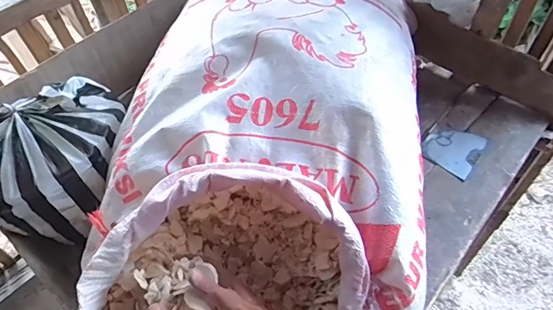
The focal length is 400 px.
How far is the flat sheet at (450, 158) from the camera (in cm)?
78.7
